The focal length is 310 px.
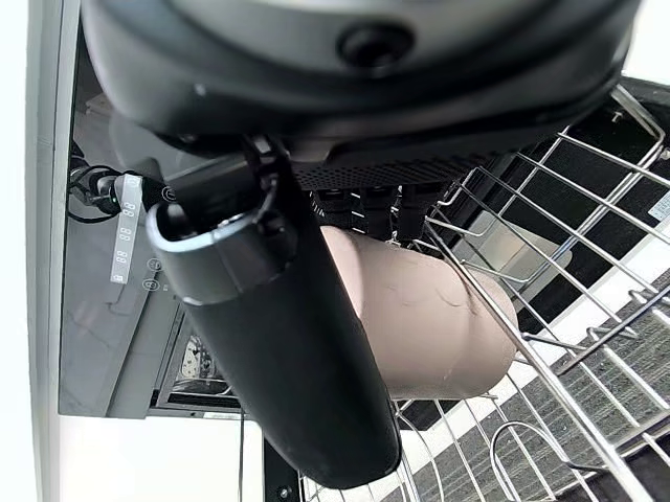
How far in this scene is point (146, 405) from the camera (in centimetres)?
41.3

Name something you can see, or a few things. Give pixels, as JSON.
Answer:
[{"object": "cup", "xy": [419, 315]}]

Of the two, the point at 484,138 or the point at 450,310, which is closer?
the point at 484,138

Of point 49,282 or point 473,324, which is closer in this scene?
point 473,324

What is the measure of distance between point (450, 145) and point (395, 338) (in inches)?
3.18

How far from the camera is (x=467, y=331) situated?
5.21 inches

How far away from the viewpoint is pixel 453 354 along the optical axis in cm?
12.9

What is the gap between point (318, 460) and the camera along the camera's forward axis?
3.32 inches

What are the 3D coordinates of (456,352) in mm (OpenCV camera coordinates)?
(50, 38, 129)

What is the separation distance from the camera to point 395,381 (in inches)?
4.96

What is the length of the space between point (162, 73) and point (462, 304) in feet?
0.42

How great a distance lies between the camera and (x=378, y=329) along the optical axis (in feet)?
0.39

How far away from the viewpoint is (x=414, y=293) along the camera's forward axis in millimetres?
126

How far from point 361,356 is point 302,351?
17 millimetres

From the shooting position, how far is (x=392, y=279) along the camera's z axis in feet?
0.42

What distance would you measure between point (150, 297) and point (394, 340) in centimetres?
28.4

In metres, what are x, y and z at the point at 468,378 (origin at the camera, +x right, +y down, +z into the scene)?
(0.057, 0.050, 0.134)
